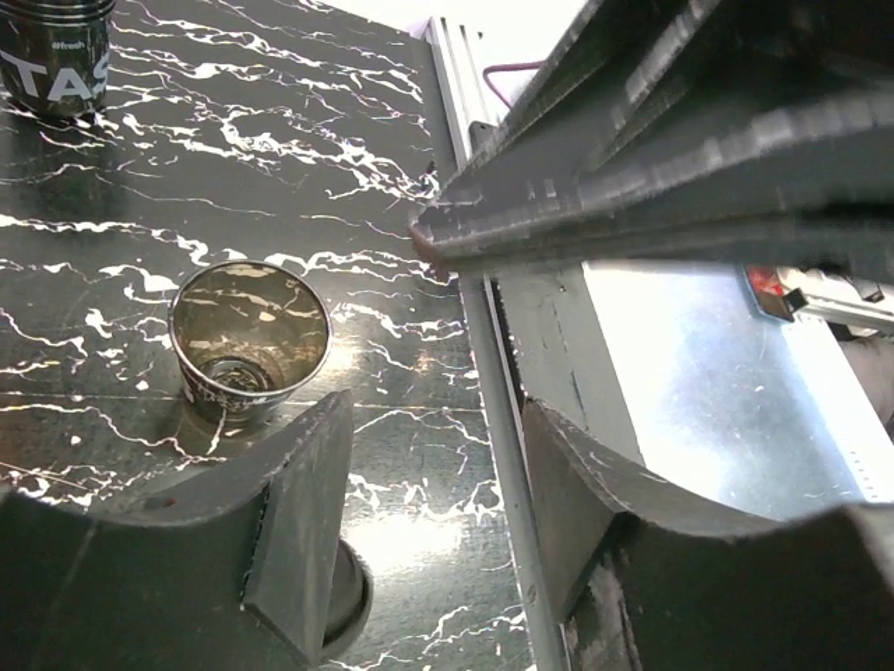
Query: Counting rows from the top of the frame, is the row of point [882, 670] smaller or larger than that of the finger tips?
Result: larger
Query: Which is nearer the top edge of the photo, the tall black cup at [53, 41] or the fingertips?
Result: the tall black cup at [53, 41]
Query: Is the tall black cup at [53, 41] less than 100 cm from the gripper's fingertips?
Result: yep
